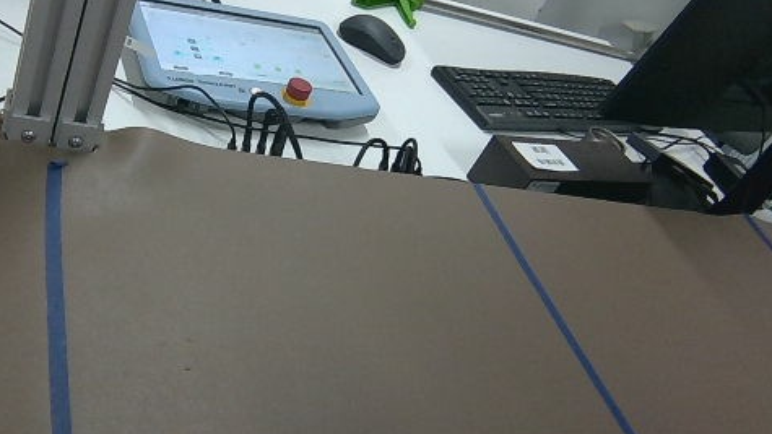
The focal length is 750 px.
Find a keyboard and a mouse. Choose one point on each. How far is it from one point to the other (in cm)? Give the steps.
Keyboard: at (503, 99), depth ≈ 113.4 cm
Mouse: at (366, 31), depth ≈ 112.1 cm
Offset in the image plane ≈ 23.0 cm
Depth offset = 113.4 - 112.1 = 1.3 cm
Straight-line distance = √(offset in the image plane² + depth offset²) = √(23.0² + 1.3²) = 23.0 cm
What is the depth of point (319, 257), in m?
0.564
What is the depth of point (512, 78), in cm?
121.0
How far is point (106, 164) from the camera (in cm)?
55.5
